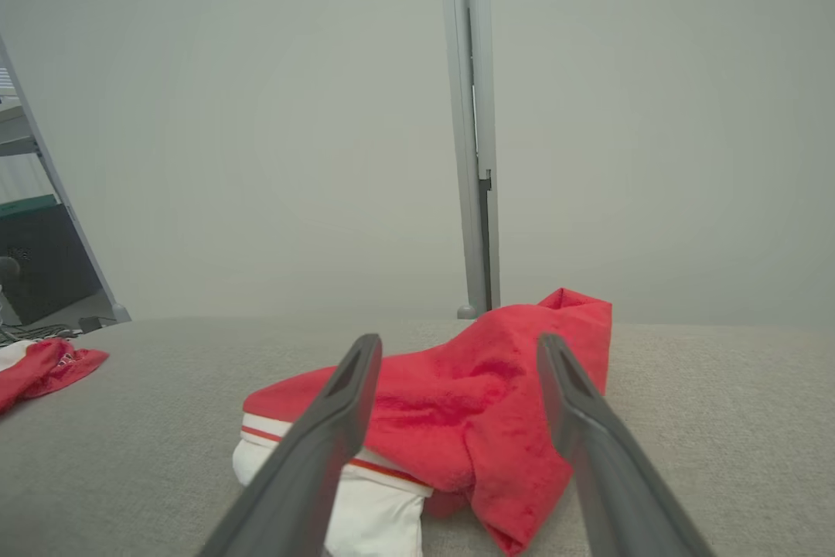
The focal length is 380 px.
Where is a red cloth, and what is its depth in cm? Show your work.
Position in the image: (457, 420)
Opposite edges: (439, 513), (521, 305)
Apparent span = √((521 - 439)² + (513 - 305)²) = 224 px
True span ≈ 12.5 cm
Distance = focal length · true span / apparent span = 380 · 12.5 / 224 = 21.2 cm
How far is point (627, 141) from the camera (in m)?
0.59
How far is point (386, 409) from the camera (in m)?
0.21
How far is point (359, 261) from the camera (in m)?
0.80
